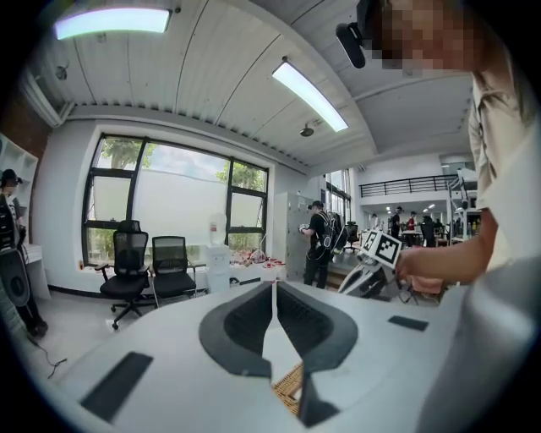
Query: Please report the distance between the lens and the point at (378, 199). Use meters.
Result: 5.31 meters.
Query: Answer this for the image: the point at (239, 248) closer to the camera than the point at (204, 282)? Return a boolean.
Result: False
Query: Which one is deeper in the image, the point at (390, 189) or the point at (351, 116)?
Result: It would be the point at (390, 189).
